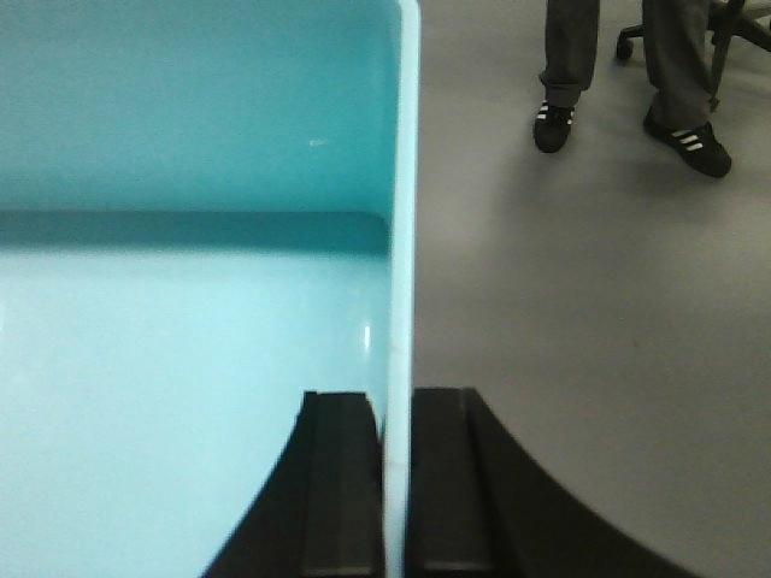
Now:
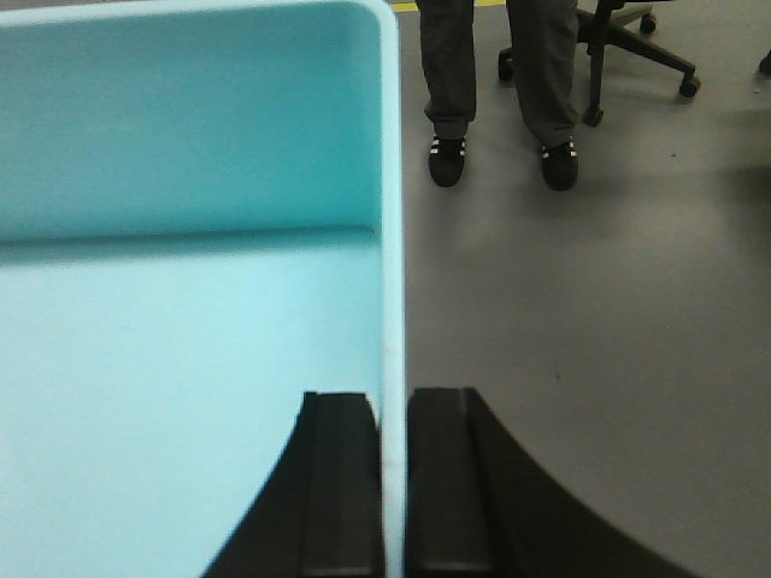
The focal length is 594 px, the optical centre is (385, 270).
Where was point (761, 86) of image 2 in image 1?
out of view
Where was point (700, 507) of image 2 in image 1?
[727, 509]
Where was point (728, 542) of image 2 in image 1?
[751, 545]
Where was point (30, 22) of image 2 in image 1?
out of view
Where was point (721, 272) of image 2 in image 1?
out of view
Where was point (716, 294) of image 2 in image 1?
out of view
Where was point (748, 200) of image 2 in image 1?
out of view
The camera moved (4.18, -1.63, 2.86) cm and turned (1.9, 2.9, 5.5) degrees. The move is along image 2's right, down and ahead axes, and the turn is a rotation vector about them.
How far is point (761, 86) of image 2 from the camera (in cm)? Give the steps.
Match in image 1: out of view, so can't triangulate
Depth by eye ≈ 182.5 cm
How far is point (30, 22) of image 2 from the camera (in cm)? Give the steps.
Match in image 1: out of view, so can't triangulate
Depth by eye ≈ 18.6 cm
